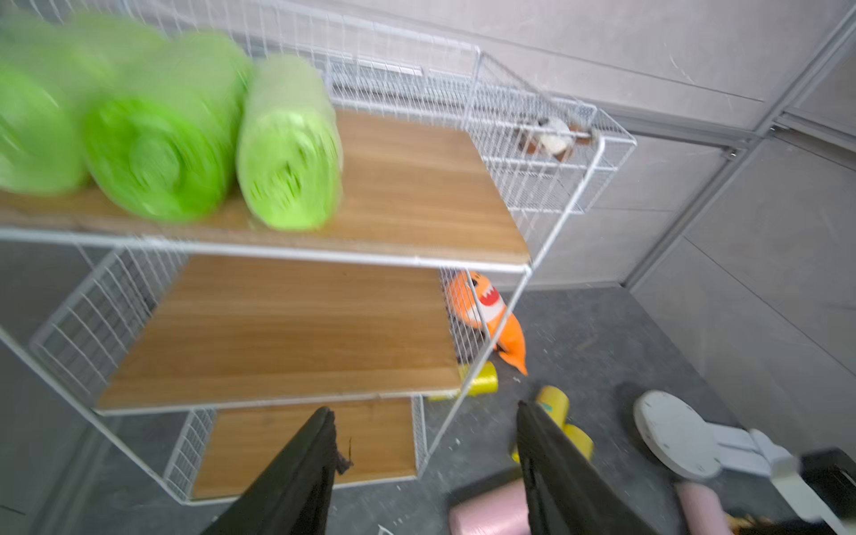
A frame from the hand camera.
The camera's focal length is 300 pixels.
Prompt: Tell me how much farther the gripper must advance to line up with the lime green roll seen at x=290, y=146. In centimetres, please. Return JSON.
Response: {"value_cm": 7.4}

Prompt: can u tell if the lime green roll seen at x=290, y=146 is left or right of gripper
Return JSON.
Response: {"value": "left"}

